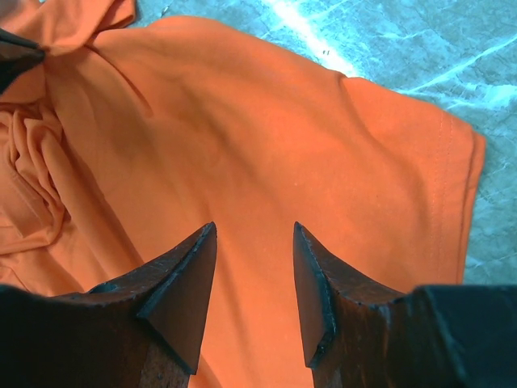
<question>Does the orange cloth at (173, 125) appear on the left or right relative to the tool tip?</question>
<answer>left</answer>
<question>how far ahead along the gripper direction is the orange cloth</question>
<answer>139mm</answer>
